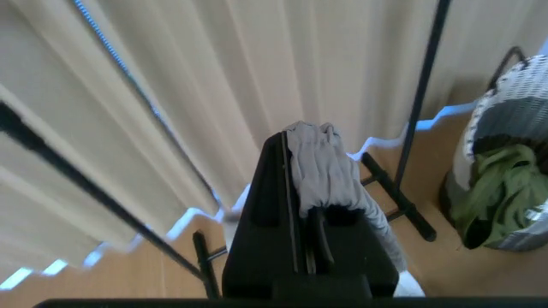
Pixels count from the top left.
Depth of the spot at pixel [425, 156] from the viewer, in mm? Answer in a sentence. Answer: The spot at pixel [425, 156] has a depth from the camera of 1127 mm.
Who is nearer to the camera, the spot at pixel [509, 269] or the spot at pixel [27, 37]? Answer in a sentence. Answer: From the camera's viewpoint, the closer of the spot at pixel [509, 269] and the spot at pixel [27, 37] is the spot at pixel [27, 37].
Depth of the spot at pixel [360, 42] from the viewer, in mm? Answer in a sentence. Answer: From where the picture was taken, the spot at pixel [360, 42] is about 797 mm away.
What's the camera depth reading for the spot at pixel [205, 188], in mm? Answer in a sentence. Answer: From the lens, the spot at pixel [205, 188] is about 1035 mm away.
